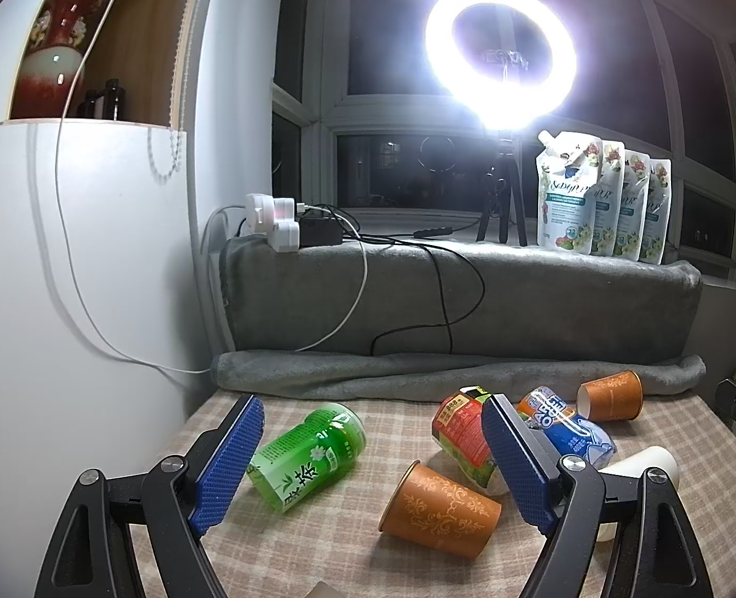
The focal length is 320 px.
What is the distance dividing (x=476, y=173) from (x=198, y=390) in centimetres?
112.5

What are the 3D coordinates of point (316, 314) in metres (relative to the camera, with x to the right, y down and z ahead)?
(-0.073, 0.022, 0.453)

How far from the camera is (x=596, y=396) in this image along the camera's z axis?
323 mm

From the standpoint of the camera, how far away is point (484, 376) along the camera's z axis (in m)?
0.40

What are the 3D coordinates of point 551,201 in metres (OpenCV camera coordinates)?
(0.325, -0.176, 0.489)

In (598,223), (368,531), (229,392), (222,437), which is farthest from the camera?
(598,223)

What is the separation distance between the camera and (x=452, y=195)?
3.755ft

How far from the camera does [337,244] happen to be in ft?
1.45

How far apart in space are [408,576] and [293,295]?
374 millimetres

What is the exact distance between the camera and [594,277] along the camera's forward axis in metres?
0.38

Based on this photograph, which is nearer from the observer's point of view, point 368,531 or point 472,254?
point 368,531

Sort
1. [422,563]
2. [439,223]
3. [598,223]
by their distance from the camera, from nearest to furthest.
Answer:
1. [422,563]
2. [598,223]
3. [439,223]

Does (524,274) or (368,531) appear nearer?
(368,531)

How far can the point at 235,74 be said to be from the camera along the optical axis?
0.47 meters

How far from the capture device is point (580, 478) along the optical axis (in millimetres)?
60

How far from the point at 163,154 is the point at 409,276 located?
0.39 metres

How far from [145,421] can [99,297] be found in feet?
0.58

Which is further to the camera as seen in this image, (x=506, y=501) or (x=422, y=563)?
(x=506, y=501)

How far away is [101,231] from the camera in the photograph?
0.872 feet

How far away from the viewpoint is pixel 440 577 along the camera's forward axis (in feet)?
0.59

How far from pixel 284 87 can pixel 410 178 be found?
0.57 meters

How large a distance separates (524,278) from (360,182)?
2.972ft

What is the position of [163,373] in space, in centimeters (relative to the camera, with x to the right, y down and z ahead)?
(-29.2, 10.3, 38.4)
